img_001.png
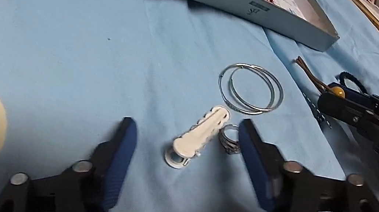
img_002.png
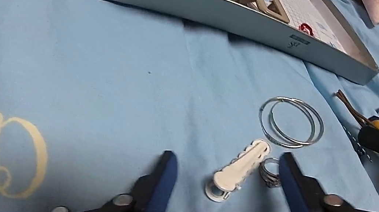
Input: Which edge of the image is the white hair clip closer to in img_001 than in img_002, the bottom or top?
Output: top
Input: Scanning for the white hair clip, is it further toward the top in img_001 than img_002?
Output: yes
